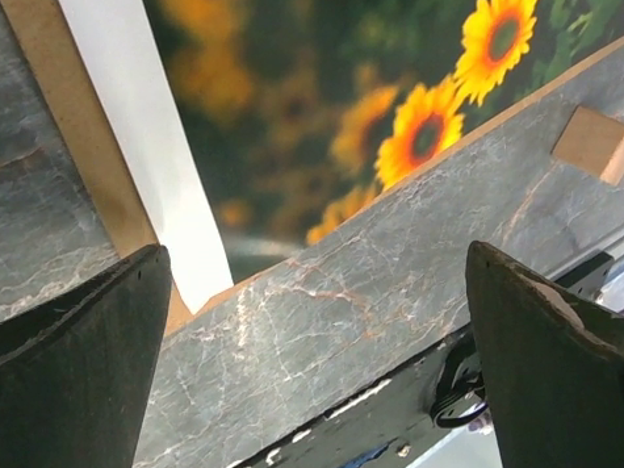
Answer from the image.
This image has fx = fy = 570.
I need to line up with the block @ column 598, row 145. How far sideways, in cm?
Estimate: 14.4 cm to the right.
What's the approach-axis offset to the block @ column 598, row 145 from the fingertips, in cm?
About 11.9 cm.
